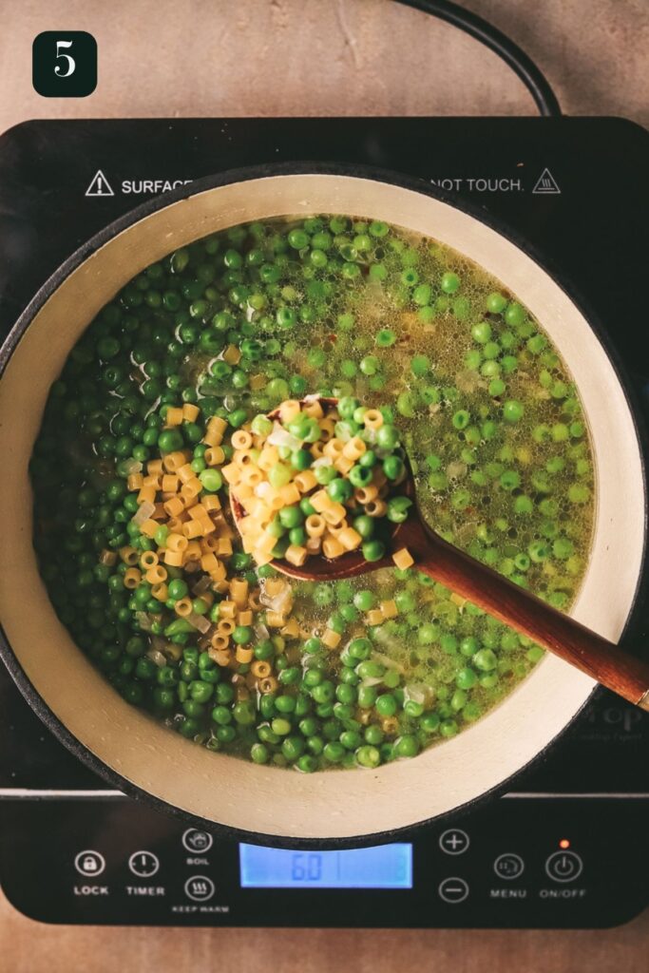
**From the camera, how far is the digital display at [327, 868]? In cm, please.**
58.1 centimeters

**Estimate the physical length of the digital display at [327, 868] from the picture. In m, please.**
0.075 meters

